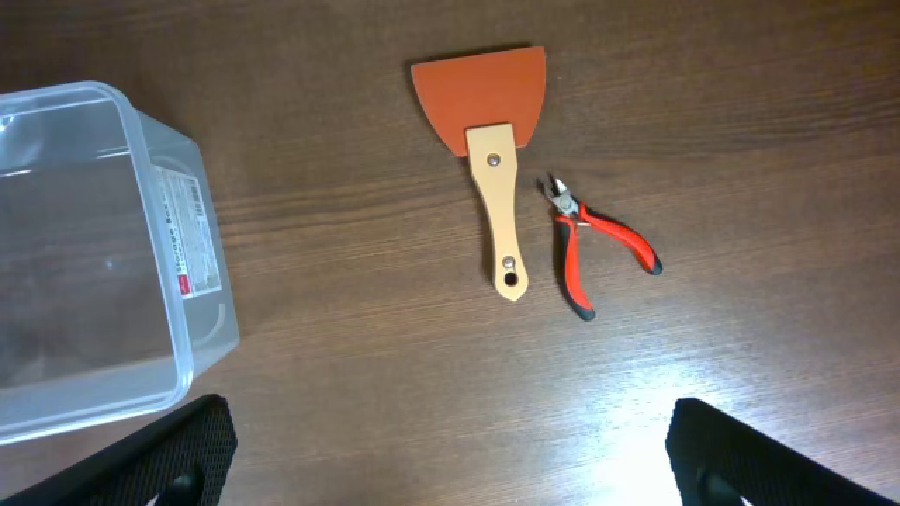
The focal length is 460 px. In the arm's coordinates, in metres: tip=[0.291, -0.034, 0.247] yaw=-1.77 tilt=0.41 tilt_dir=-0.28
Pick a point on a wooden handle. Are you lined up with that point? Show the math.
Wooden handle: at (488, 141)
Going straight down, the gripper lands at: (435, 289)
Gap right in the image ≈ 0.038 m
Gap up in the image ≈ 0.111 m
Image right, in the arm's axes = (cos(yaw), sin(yaw)) = (cos(-1.77), sin(-1.77)) = (-0.198, -0.980)
Image up, in the arm's axes = (-sin(yaw), cos(yaw)) = (0.980, -0.198)
Move = gap right × image right + gap up × image up = 0.038 × (-0.198, -0.980) + 0.111 × (0.980, -0.198) = (0.101, -0.059) m
New position = tip + move = (0.291, -0.034) + (0.101, -0.059) = (0.392, -0.093) m
Distance to move = √(0.101² + (-0.059)²) = 0.117 m
Lined up (within 0.02 m)? 0.117 ≥ 0.02, so no
